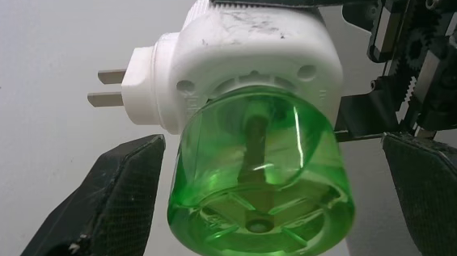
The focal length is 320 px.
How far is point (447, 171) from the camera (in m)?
0.070
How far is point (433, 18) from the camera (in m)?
0.105
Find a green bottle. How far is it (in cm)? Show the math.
Position in the image: (261, 197)
Endpoints: (175, 175), (345, 175)
Span in pixels = 345 − 175 = 170 px
True span ≈ 4.1 cm
Distance = focal length × true span ÷ span in pixels = 320 × 4.1 ÷ 170 = 7.7 cm
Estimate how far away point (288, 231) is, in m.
0.085
